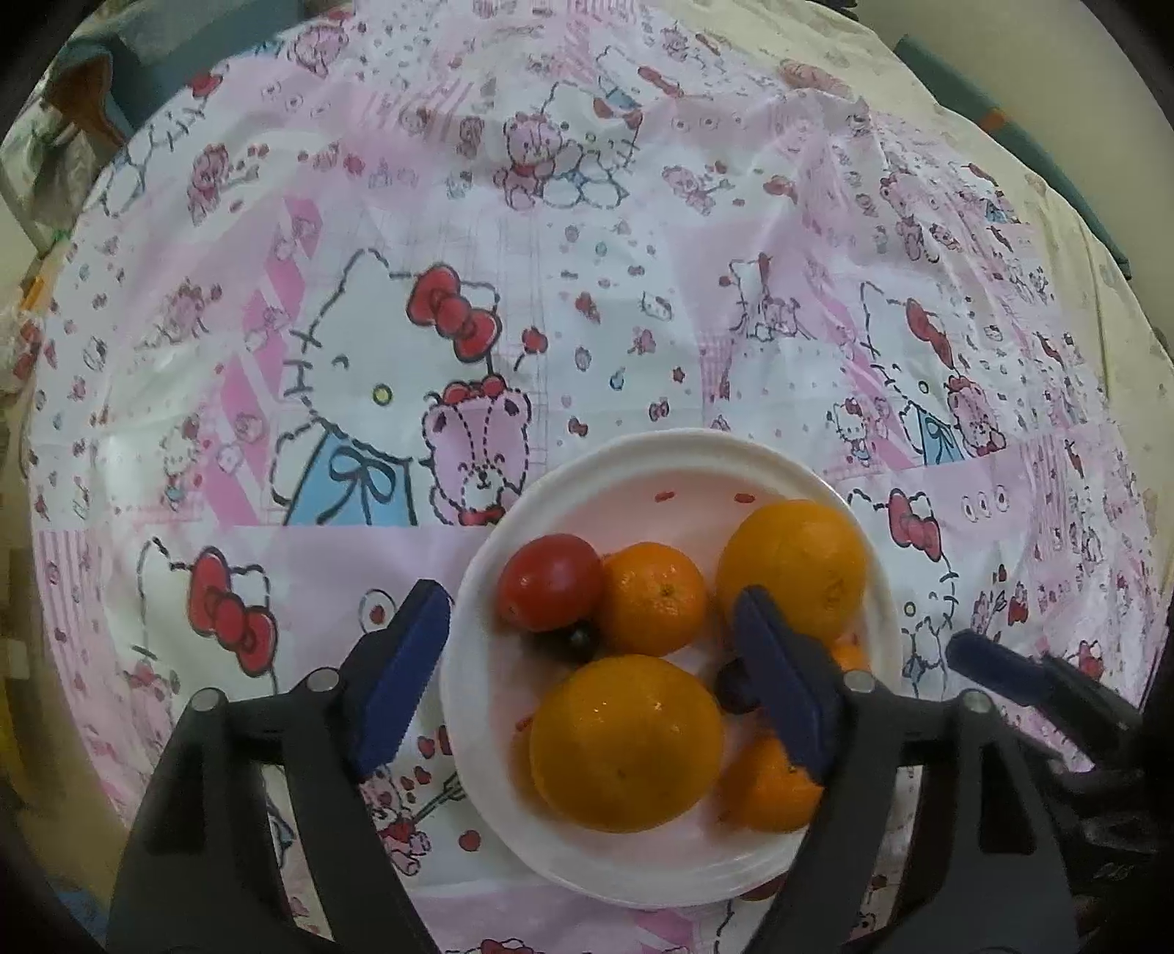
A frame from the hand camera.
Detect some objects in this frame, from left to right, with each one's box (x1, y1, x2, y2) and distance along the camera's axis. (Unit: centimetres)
- white plate: [440, 429, 900, 908]; 18.8 cm
- red tomato: [497, 534, 604, 633]; 13.8 cm
- orange fruit: [529, 655, 723, 832]; 11.1 cm
- dark blueberry: [533, 621, 601, 666]; 14.8 cm
- orange fruit: [595, 542, 707, 656]; 14.6 cm
- dark blueberry: [714, 658, 759, 715]; 15.8 cm
- orange fruit: [716, 499, 868, 646]; 14.2 cm
- orange fruit: [718, 734, 823, 832]; 13.2 cm
- orange fruit: [830, 638, 871, 672]; 15.2 cm

